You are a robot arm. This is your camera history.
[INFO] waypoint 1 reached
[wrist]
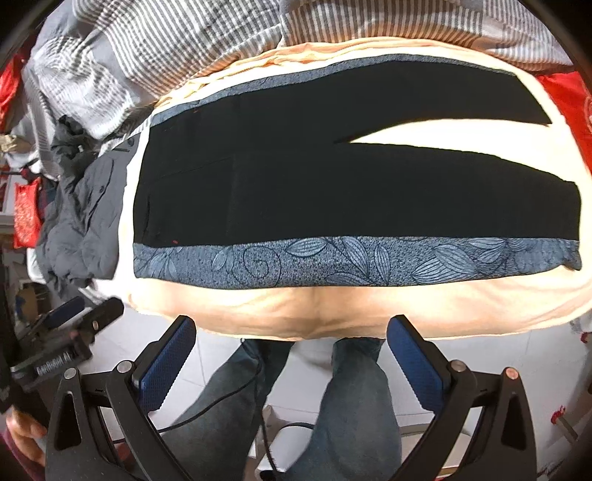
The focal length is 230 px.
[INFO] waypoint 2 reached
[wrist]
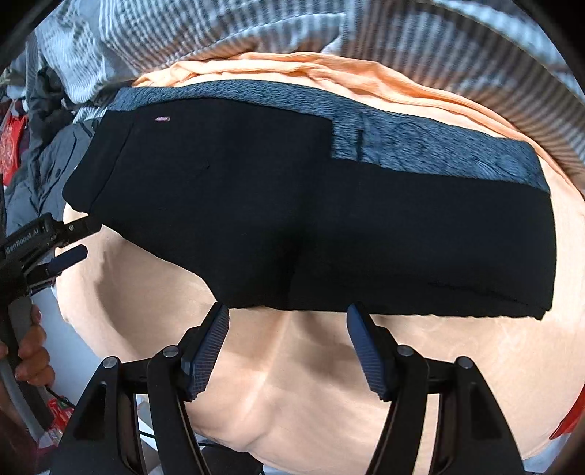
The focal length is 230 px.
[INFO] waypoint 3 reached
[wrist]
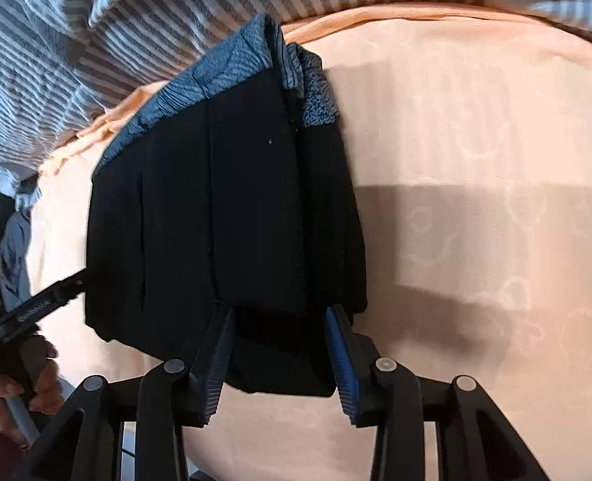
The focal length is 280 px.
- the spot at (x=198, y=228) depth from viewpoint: 14 centimeters
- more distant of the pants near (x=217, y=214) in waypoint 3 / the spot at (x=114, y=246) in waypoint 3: the spot at (x=114, y=246) in waypoint 3
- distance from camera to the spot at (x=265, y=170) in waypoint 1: 30 centimeters
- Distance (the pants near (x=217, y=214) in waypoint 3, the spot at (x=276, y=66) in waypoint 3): 8 centimeters
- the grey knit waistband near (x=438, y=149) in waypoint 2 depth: 14 centimeters
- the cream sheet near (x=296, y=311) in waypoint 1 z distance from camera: 32 centimeters
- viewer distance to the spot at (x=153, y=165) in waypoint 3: 16 centimeters
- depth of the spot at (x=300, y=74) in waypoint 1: 33 centimeters
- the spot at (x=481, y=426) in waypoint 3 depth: 5 centimeters
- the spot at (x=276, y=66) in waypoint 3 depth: 13 centimeters
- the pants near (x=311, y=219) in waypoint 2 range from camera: 16 centimeters
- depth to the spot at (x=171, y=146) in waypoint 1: 37 centimeters
